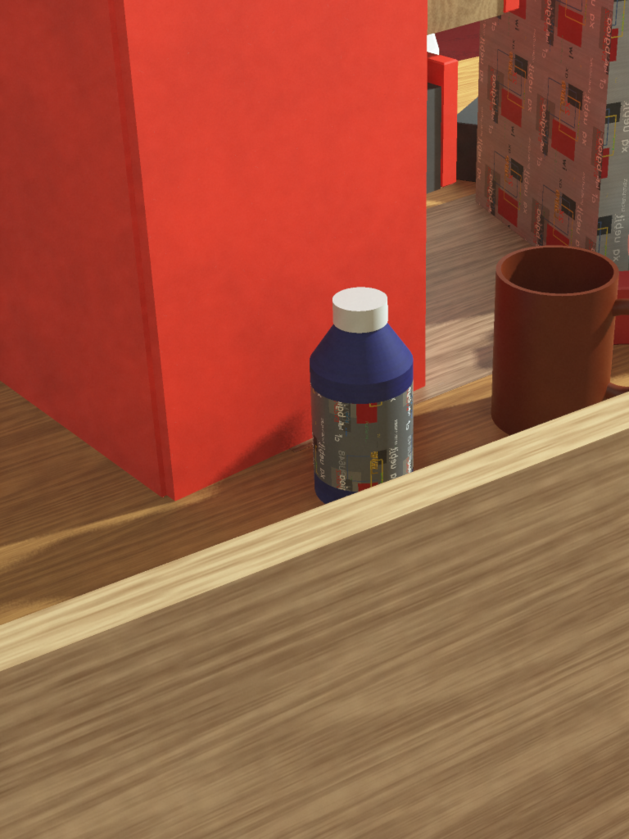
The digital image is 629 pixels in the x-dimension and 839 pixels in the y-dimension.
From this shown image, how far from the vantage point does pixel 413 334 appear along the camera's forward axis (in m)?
0.89

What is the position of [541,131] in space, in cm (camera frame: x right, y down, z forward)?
(17.2, -21.7, 105.6)

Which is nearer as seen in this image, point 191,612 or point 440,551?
point 191,612

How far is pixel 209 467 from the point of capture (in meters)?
0.82

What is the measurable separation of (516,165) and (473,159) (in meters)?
0.12

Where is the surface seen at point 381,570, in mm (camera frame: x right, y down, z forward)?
(22, 50, 467)

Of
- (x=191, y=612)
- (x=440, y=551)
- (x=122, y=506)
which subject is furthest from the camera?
(x=122, y=506)

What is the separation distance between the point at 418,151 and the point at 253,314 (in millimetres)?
144

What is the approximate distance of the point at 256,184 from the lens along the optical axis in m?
0.76

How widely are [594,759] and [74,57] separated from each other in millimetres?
427

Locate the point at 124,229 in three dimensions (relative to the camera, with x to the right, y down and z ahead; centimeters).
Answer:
(-10.1, -10.1, 73.9)

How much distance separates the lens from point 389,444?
777 mm

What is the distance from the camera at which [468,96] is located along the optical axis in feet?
4.75

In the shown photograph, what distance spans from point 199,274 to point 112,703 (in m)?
0.37

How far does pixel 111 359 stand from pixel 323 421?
13.0cm

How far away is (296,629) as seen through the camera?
457 millimetres

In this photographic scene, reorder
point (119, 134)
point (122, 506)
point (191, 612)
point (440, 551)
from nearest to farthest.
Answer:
point (191, 612) < point (440, 551) < point (119, 134) < point (122, 506)

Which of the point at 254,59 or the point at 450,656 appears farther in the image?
the point at 254,59

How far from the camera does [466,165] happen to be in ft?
4.04

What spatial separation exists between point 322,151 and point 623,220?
315 mm

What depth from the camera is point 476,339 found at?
975 millimetres

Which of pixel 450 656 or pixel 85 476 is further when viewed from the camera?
pixel 85 476

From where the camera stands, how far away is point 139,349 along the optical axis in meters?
0.77
